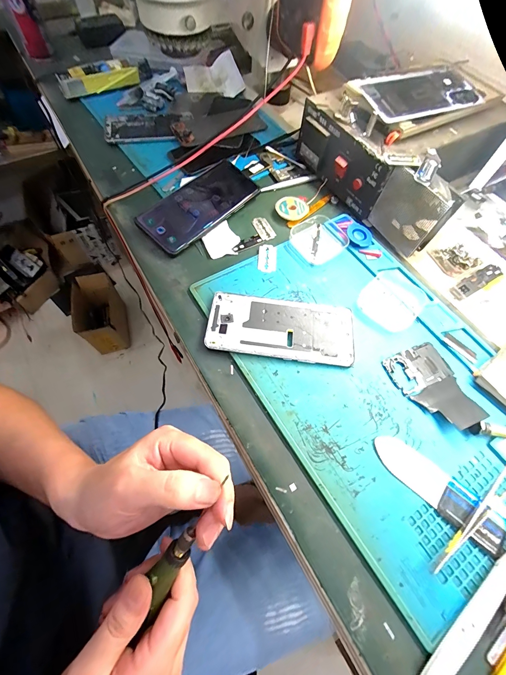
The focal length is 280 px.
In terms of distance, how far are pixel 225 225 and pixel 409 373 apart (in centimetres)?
28.7

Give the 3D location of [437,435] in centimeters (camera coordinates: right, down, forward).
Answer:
(17.7, 9.4, 27.4)

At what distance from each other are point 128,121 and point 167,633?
0.610 m

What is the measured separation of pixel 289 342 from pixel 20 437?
0.871ft

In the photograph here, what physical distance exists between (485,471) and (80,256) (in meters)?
1.382

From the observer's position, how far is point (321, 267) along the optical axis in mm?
358

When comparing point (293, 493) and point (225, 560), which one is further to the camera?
point (225, 560)

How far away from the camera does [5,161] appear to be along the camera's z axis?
759 mm

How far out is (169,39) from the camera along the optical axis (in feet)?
1.124

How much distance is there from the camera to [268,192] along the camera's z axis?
408 millimetres

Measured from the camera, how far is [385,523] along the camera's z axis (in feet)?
0.785

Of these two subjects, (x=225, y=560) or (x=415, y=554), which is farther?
(x=225, y=560)

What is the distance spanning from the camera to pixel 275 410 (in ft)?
0.911

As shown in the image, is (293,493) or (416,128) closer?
(293,493)

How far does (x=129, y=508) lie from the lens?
18.2 centimetres

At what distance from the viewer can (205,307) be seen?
12.61 inches

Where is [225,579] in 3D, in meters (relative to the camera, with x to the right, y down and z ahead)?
(-0.039, 0.348, 0.408)

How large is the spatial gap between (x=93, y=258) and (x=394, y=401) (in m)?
1.285

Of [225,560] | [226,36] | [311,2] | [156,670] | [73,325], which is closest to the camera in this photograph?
[156,670]

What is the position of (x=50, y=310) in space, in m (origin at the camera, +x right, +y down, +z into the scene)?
(-0.803, -0.109, 1.131)

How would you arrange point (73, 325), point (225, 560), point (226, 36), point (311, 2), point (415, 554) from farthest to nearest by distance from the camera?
point (73, 325) → point (226, 36) → point (225, 560) → point (311, 2) → point (415, 554)

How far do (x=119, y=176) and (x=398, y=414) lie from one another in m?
0.491

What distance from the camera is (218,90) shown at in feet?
1.680
